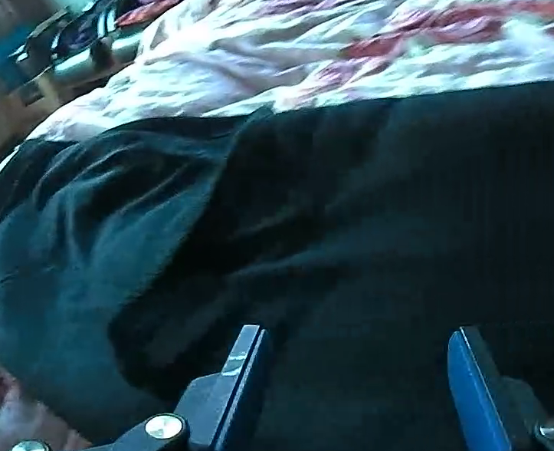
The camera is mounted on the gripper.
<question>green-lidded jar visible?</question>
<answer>No</answer>
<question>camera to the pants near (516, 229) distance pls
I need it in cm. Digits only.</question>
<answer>13.7</answer>
